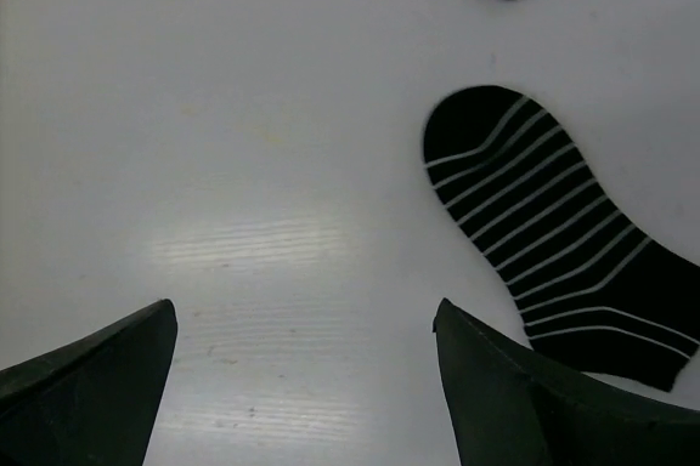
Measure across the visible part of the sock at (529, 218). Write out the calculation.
Physical size ~ 19.9 cm
Endpoints: (430, 116), (677, 371)
Size in the image = sqrt((677 - 430)**2 + (371 - 116)**2) = 355 px
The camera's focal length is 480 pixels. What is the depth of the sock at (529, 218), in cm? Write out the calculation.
Distance from the camera = focal length * physical size / size in the image = 480 * 19.9 / 355 = 26.9 cm
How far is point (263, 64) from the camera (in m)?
0.338
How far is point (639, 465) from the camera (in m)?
0.053
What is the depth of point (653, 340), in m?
0.259
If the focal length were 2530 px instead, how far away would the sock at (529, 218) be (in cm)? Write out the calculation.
Distance from the camera = focal length * physical size / size in the image = 2530 * 19.9 / 355 = 141.8 cm
